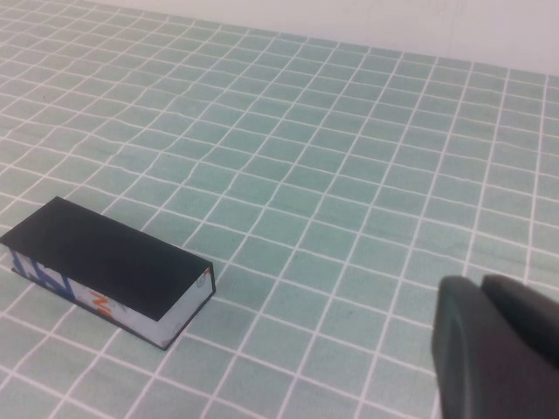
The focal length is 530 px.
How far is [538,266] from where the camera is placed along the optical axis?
0.465 m

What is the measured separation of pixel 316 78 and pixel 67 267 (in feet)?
1.413

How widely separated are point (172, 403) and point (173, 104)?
1.332ft

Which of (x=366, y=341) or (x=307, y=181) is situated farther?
(x=307, y=181)

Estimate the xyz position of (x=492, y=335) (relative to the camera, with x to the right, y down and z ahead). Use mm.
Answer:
(33, 18, 83)

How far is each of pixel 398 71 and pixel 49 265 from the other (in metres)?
0.514

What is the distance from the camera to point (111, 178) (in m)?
0.564

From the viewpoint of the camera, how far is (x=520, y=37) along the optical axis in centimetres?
68.5

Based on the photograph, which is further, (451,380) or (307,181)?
(307,181)

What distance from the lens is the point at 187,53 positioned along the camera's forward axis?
76.5 centimetres

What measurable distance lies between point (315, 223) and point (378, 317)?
0.118 m

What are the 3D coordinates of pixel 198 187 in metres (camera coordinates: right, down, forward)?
(-0.082, -0.035, 0.551)

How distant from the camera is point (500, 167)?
56.5 cm

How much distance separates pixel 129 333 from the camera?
1.379 feet

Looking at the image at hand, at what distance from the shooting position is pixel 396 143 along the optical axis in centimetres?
60.0

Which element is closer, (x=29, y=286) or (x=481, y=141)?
(x=29, y=286)

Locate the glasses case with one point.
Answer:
(106, 266)

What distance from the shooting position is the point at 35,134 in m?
0.623
